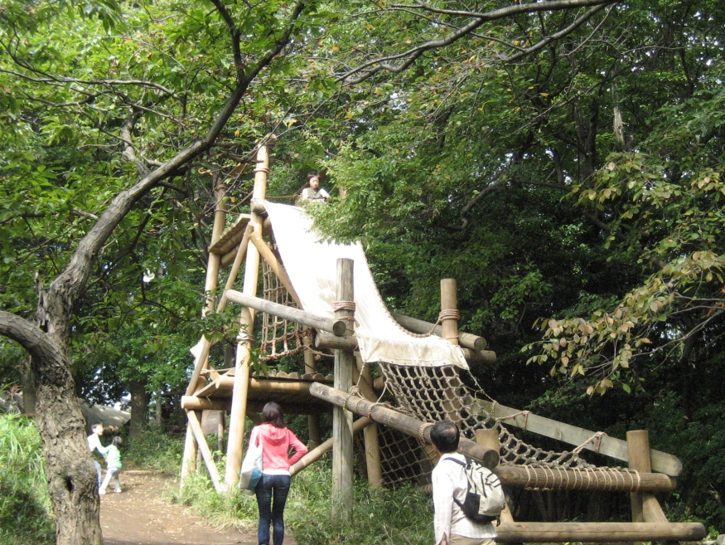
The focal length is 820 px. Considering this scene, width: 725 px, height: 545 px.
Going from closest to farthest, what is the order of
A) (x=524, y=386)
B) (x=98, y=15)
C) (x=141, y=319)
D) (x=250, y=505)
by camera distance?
(x=98, y=15), (x=141, y=319), (x=250, y=505), (x=524, y=386)

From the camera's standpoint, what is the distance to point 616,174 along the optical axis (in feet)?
24.6

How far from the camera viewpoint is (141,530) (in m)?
9.10

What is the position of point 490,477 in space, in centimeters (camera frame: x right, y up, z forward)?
(83, -133, 521)

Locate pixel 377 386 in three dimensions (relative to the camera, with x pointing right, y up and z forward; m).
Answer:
(0.19, -1.46, 10.35)

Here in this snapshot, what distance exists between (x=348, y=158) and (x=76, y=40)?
4.15 m

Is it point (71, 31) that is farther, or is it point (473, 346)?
point (473, 346)

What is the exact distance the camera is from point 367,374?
1008 cm

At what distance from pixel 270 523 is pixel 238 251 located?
5568 millimetres

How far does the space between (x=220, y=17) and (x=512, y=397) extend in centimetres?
831

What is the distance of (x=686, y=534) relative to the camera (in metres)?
6.22

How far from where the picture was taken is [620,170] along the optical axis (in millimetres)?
7674

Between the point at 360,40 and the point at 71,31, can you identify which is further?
the point at 360,40

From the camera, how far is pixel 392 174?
972 cm

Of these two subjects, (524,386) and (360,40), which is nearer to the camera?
(360,40)

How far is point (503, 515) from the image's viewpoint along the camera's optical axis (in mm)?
5815

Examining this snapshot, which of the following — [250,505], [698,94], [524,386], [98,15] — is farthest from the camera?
[524,386]

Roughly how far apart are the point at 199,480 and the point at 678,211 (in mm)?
7204

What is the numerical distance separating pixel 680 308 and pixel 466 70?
3820 millimetres

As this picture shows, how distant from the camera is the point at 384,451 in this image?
480 inches

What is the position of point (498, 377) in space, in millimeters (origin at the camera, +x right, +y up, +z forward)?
(2051, -1587, 12157)

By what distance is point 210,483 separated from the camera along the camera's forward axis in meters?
11.3

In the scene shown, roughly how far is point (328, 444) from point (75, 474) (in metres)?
6.17
